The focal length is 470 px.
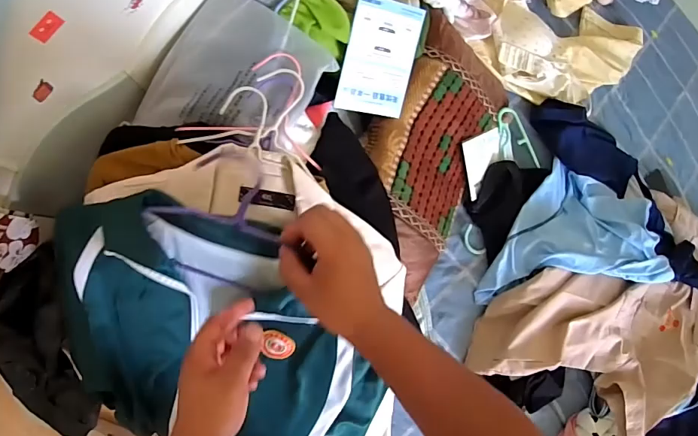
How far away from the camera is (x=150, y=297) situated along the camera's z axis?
1.815ft

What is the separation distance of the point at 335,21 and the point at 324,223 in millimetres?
308

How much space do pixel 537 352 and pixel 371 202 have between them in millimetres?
419

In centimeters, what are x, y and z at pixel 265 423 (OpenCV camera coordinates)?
(-12.2, 31.5, 65.4)

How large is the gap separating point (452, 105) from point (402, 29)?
158mm

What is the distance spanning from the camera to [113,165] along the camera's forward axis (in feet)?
1.761

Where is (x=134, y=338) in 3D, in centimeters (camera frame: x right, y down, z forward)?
(-29.0, 16.2, 56.9)

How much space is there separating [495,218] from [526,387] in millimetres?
323

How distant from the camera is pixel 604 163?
815mm

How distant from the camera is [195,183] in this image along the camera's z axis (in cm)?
54.8

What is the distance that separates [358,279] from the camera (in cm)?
43.9

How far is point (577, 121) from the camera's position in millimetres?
838

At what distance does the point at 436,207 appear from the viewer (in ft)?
2.409

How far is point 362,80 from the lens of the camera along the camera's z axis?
25.55 inches

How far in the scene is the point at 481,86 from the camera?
763 millimetres

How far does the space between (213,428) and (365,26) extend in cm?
53.5

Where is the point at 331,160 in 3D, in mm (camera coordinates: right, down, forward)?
(-22, -76, 615)

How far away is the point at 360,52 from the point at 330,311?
1.250 ft
